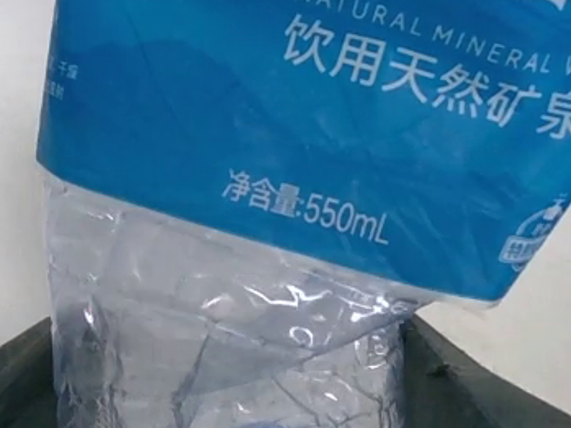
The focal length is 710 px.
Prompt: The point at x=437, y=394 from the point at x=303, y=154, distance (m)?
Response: 0.041 m

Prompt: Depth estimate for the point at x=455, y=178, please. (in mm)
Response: 96 mm

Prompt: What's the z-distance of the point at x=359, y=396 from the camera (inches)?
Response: 4.5 in

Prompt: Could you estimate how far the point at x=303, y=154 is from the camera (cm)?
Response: 9.6 cm

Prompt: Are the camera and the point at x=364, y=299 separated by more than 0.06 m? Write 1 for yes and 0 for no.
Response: 1

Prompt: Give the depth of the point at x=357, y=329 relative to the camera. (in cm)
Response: 10.8 cm

